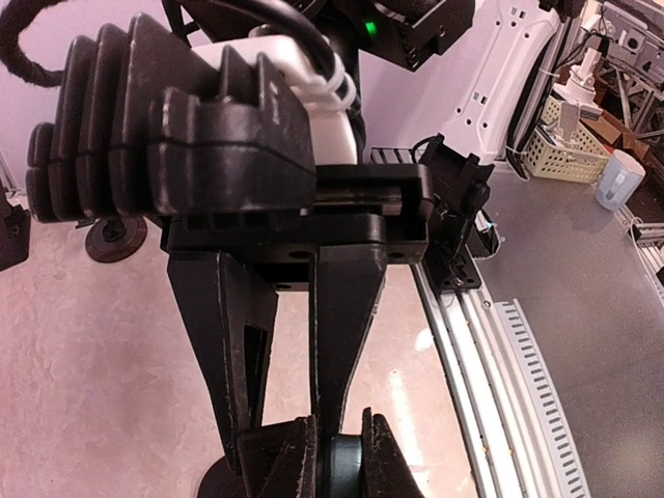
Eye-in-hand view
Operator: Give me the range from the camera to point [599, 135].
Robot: 2.232 m
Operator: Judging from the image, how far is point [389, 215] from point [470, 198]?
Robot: 0.321 m
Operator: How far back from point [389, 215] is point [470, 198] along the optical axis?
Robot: 0.285 m
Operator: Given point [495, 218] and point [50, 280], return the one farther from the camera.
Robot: Point [495, 218]
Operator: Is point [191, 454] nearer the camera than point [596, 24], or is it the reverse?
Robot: Point [191, 454]
